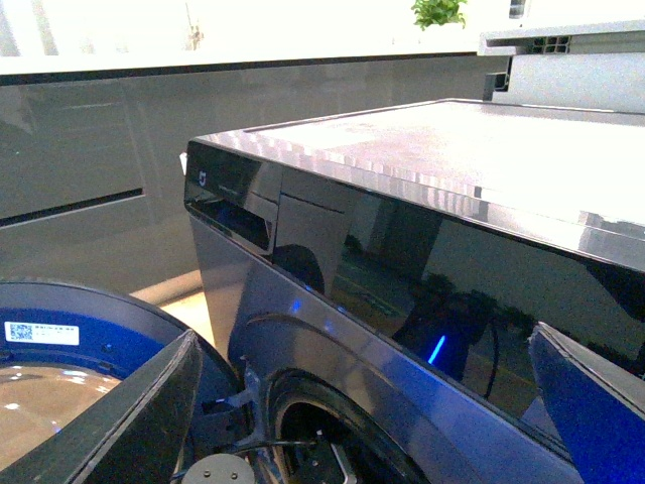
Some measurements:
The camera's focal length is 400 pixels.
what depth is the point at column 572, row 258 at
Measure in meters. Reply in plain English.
The camera sees the point at column 572, row 258 at a depth of 0.163 meters.

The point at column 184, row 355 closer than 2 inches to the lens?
No

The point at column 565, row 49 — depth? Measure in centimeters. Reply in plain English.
The point at column 565, row 49 sits 75.7 centimeters from the camera.

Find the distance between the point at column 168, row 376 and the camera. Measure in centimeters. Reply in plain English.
Seen from the camera, the point at column 168, row 376 lies at a depth of 8.4 centimeters.

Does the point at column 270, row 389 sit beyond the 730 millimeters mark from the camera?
No

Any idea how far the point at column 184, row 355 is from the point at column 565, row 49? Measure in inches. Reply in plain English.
Measured in 3D, the distance from the point at column 184, row 355 to the point at column 565, row 49 is 36.2 inches.

